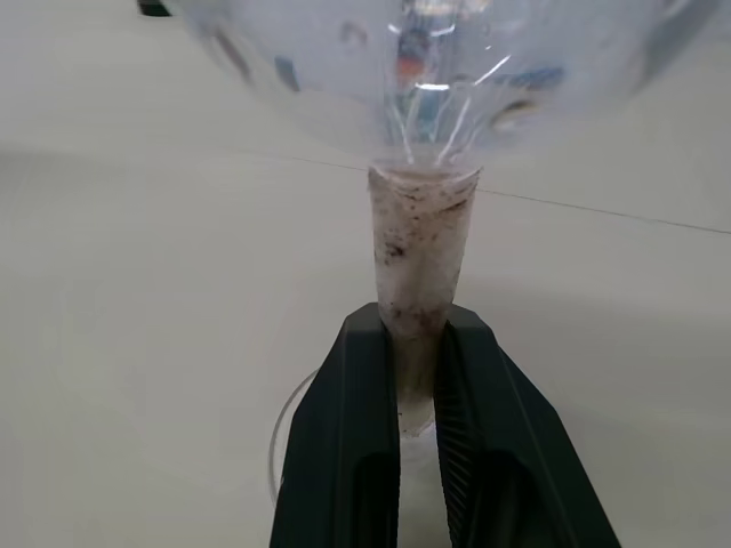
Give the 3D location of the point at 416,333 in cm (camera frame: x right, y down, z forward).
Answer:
(1.0, 1.0, 7.7)

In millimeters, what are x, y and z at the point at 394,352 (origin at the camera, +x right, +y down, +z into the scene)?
(6, 13, 80)

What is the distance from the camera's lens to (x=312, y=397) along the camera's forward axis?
0.221 feet

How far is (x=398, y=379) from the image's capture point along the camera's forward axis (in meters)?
0.083

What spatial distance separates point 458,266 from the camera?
0.074 metres

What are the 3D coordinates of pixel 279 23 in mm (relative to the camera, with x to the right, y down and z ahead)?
(-14, -42, 75)

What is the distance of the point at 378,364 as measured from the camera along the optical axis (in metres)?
0.070

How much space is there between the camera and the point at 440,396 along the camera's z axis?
7.8 cm

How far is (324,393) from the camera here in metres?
0.067

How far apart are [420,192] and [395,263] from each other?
0.013 m

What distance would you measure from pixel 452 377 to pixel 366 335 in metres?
0.016

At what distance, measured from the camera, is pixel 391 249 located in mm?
70

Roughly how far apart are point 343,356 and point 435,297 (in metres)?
0.018

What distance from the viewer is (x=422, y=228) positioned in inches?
2.59

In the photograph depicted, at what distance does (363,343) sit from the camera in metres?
0.075
